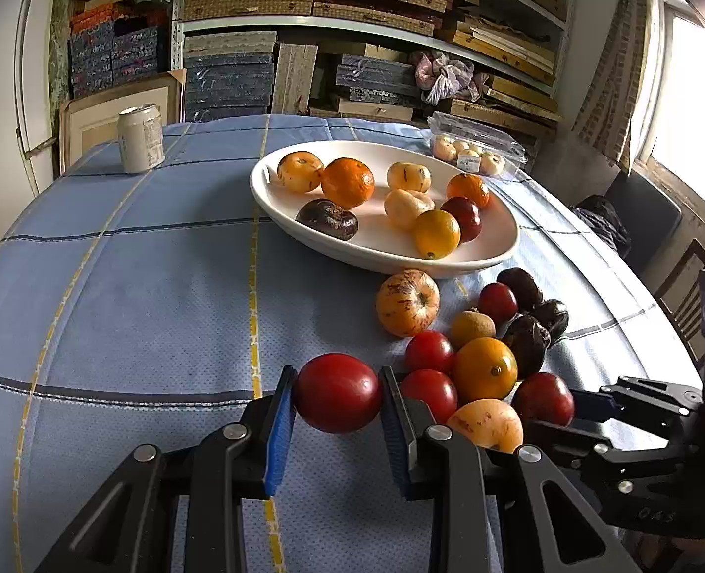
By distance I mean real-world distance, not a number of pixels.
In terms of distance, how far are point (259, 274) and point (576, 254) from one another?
387 millimetres

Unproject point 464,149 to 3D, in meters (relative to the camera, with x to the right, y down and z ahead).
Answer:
(0.201, -0.243, 0.478)

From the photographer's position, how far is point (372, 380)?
10.8cm

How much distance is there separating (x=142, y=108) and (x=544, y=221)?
1.901 ft

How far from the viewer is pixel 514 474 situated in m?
0.061

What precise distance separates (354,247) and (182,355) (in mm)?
119

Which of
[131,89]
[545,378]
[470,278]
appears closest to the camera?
[545,378]

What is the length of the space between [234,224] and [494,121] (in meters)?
1.443

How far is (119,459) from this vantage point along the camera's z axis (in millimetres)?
97

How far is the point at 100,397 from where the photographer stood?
0.117 meters

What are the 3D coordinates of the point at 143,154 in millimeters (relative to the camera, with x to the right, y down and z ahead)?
(-266, -174, 298)

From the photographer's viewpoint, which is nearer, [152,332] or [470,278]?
[152,332]

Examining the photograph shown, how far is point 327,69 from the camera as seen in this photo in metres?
1.220

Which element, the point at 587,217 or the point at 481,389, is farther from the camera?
the point at 587,217

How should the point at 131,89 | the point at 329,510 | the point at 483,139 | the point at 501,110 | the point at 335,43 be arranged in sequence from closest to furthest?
the point at 329,510
the point at 483,139
the point at 131,89
the point at 335,43
the point at 501,110

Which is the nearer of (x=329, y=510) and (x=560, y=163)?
(x=329, y=510)

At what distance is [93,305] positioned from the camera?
15.9cm

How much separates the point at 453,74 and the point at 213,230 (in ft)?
4.506

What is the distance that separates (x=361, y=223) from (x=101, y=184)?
34.2 centimetres

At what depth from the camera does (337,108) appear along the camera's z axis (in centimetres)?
118.7

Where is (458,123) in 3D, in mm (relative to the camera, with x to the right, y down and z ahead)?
(195, -299, 476)

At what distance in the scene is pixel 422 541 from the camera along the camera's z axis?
9.9cm

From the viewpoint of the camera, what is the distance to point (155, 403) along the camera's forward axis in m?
0.126
